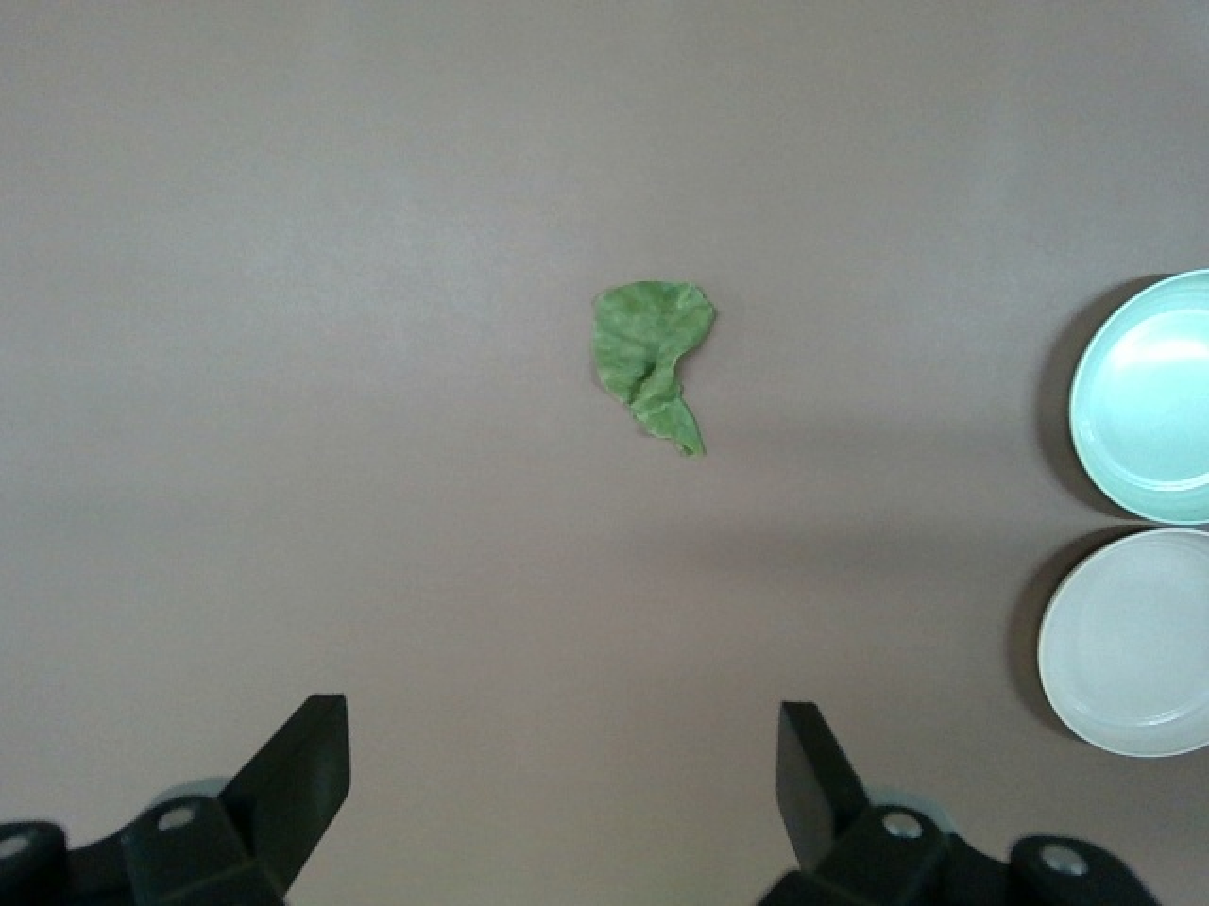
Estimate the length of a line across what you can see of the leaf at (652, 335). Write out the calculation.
Real size ≈ 11.6 cm
Edges: (645, 427), (657, 282)
Size in the image = sqrt((657 - 645)^2 + (427 - 282)^2) = 145 px
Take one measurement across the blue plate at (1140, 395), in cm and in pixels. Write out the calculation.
Real size ≈ 17.1 cm
Edges: (1139, 295), (1139, 514)
Size in the image = 514 - 295 = 219 px
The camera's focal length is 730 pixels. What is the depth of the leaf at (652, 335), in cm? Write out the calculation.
Distance from the camera = focal length * real size / size in the image = 730 * 11.6 / 145 = 58.4 cm
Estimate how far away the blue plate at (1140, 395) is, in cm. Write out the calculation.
Distance from the camera = focal length * real size / size in the image = 730 * 17.1 / 219 = 57.0 cm
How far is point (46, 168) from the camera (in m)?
0.58
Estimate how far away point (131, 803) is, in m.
0.67
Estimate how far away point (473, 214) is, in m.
0.58
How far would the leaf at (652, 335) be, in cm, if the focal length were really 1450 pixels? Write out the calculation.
Distance from the camera = focal length * real size / size in the image = 1450 * 11.6 / 145 = 116.0 cm
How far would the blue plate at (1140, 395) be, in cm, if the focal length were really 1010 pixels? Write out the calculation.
Distance from the camera = focal length * real size / size in the image = 1010 * 17.1 / 219 = 78.9 cm
